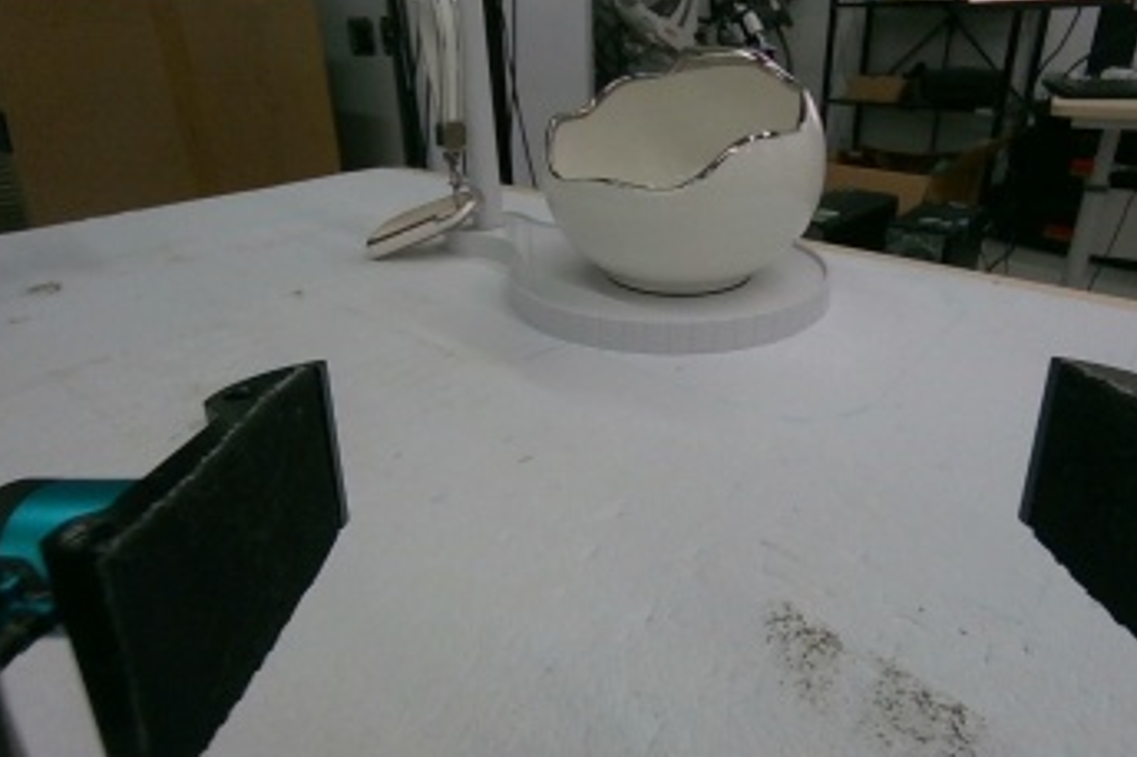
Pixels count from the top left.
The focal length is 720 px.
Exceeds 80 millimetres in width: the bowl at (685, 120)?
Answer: Yes
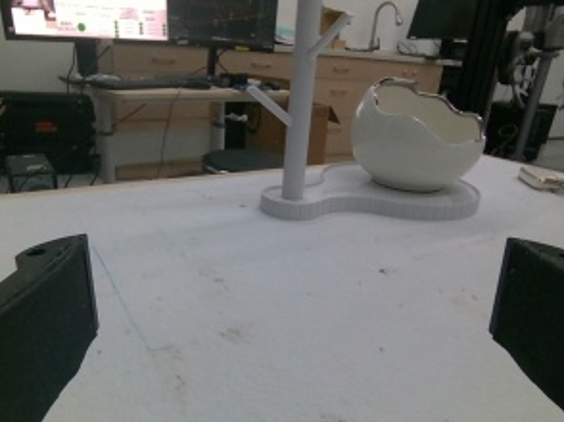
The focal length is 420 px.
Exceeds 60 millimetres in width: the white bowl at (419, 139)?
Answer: Yes
